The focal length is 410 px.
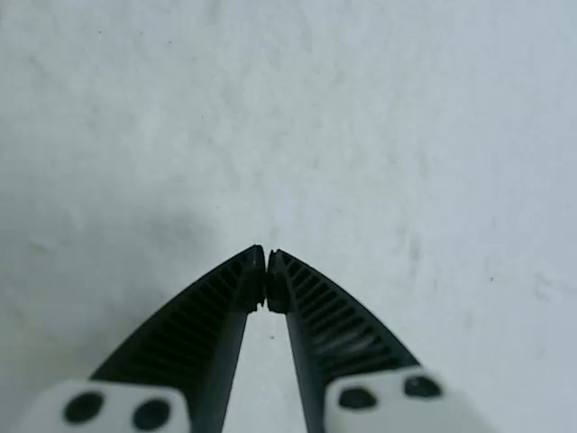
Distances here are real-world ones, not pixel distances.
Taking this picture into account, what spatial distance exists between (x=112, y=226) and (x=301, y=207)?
75 millimetres

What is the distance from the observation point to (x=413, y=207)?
0.199 m

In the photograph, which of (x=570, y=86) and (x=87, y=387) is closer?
(x=87, y=387)

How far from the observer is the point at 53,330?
13.4cm

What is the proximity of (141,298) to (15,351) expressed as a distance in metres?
0.040

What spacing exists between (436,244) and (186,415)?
16.0cm

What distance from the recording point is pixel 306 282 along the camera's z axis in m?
0.112

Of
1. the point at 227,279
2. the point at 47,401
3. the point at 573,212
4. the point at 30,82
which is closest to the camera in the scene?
the point at 47,401

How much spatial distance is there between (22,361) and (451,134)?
0.209m

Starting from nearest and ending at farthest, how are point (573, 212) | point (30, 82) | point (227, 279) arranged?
1. point (227, 279)
2. point (30, 82)
3. point (573, 212)

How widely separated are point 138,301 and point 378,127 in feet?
0.429

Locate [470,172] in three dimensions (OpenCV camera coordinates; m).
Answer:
(0.098, -0.020, 0.216)

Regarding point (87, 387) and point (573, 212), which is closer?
point (87, 387)

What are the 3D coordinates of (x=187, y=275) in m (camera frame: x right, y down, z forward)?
(-0.036, 0.024, 0.153)

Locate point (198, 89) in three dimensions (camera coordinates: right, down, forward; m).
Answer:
(-0.034, -0.048, 0.163)

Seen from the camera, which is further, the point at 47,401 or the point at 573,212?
the point at 573,212

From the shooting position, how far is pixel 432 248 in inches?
7.89

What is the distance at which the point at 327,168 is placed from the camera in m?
0.182

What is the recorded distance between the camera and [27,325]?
0.431 feet

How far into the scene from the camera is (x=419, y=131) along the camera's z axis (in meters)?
0.206

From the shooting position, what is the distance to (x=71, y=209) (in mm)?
140

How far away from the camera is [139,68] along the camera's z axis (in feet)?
0.509

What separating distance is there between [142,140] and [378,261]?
0.113 meters
